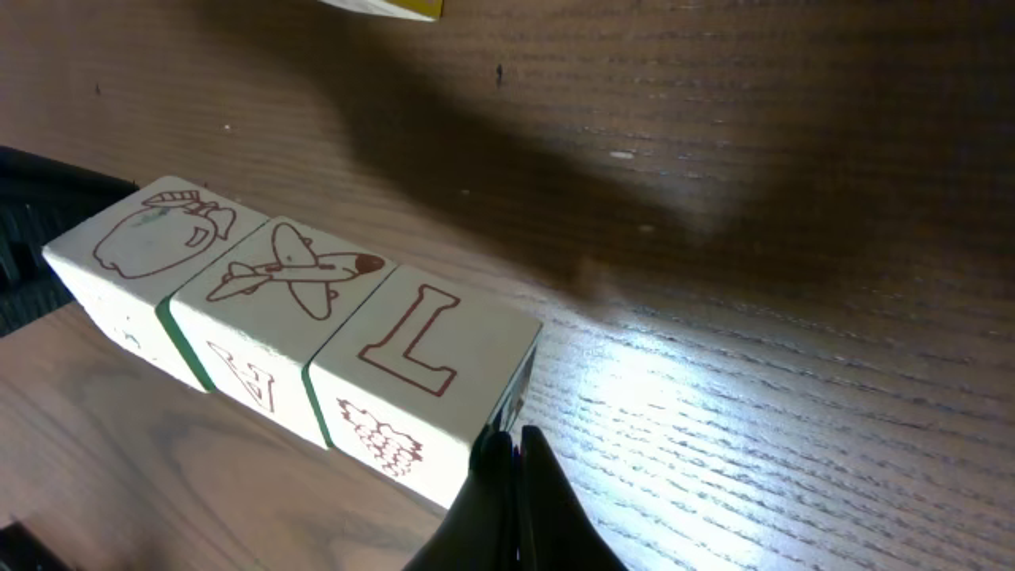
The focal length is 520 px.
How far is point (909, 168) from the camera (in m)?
0.094
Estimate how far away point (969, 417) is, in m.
0.097
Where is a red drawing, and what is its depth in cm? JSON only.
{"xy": [175, 229], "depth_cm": 10.3}
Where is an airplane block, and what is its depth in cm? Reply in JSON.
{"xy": [273, 298], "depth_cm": 9.2}
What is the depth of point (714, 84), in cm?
10.7
